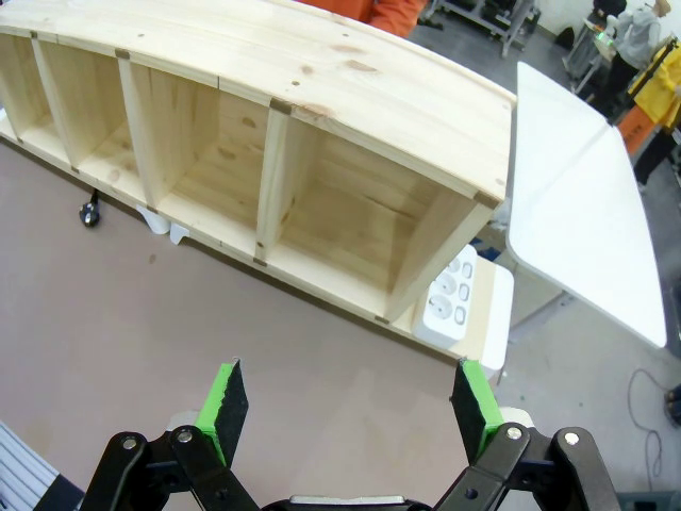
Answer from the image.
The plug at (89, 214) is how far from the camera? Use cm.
54.2
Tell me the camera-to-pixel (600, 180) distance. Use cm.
107.9
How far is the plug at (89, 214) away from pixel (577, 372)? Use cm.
217.3
